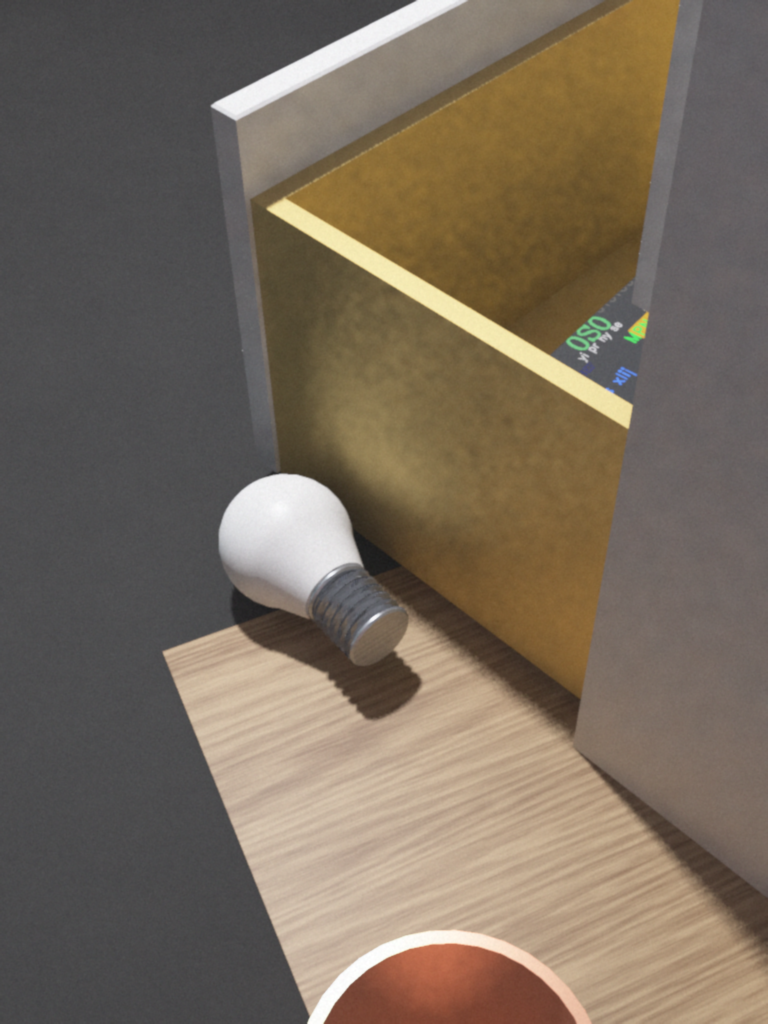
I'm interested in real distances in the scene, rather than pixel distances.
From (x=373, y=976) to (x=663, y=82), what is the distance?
1.323ft

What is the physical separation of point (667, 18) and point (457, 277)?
139 millimetres

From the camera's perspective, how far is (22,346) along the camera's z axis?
0.576 metres

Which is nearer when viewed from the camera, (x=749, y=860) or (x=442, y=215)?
(x=749, y=860)

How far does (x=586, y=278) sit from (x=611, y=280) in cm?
1.1

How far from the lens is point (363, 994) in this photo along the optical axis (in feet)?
0.985

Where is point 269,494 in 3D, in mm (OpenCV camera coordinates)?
(-40, -6, 445)

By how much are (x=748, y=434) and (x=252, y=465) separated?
0.271 metres

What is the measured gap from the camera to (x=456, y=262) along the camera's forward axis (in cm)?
50.5

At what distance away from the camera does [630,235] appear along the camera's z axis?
60.0cm

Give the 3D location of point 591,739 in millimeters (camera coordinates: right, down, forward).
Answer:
(68, 75, 419)

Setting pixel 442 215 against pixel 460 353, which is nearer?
pixel 460 353

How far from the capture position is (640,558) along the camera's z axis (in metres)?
0.345

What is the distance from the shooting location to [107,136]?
69.1 cm

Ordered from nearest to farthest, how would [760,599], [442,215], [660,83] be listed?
[760,599]
[442,215]
[660,83]

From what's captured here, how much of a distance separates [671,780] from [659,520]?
10.7 cm

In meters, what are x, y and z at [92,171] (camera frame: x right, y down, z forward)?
(-0.153, -0.179, 0.668)

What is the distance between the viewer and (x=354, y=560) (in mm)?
443

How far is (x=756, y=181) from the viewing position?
0.250 m

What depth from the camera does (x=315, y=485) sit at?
454 millimetres

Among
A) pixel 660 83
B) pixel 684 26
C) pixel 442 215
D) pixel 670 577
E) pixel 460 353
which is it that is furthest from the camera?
pixel 660 83

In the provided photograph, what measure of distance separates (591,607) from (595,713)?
36mm

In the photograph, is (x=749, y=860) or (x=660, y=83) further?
(x=660, y=83)
